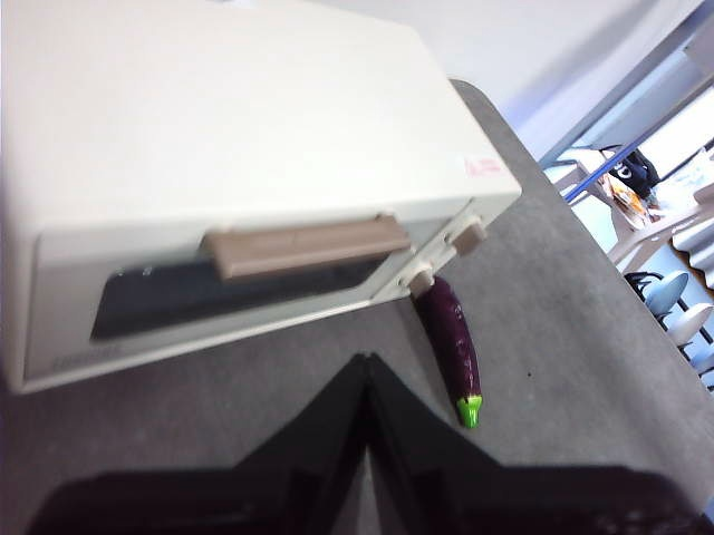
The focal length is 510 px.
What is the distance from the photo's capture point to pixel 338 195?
31.2cm

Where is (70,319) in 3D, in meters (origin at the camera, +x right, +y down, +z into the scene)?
(-0.164, 0.029, 0.284)

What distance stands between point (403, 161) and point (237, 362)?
225 mm

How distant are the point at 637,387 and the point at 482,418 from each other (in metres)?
0.301

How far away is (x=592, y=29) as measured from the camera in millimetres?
1097

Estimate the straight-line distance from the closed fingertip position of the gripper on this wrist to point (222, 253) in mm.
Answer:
167

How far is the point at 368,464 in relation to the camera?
13.6 cm

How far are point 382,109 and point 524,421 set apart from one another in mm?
381

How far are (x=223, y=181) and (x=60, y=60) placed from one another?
10.3 cm

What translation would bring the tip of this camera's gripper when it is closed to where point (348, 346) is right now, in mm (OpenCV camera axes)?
(-18, 49, 385)

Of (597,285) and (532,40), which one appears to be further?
(532,40)

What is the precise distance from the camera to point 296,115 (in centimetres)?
33.6

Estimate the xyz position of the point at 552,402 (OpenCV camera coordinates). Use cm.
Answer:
(22.4, 16.1, 60.7)

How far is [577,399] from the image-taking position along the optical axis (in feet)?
2.075

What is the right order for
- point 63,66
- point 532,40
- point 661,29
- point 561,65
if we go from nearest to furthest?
1. point 63,66
2. point 532,40
3. point 561,65
4. point 661,29

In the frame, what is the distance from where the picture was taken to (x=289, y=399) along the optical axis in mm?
446

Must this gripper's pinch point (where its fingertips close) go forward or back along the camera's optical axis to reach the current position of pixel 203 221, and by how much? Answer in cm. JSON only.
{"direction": "forward", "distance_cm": 13.2}

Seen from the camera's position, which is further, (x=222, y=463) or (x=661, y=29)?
(x=661, y=29)

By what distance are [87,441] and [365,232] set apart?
0.243 meters

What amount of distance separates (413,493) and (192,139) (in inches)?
9.96

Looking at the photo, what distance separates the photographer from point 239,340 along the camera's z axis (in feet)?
1.489

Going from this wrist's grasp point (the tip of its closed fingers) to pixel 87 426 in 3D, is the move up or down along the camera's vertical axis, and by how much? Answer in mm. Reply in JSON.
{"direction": "down", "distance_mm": 82}

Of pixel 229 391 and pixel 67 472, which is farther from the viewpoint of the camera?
pixel 229 391

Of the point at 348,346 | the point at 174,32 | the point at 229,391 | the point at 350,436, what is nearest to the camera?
the point at 350,436

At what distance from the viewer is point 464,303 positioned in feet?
2.072

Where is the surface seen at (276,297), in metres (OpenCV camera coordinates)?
(-0.070, 0.023, 0.396)

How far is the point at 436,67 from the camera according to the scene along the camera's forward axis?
483 mm
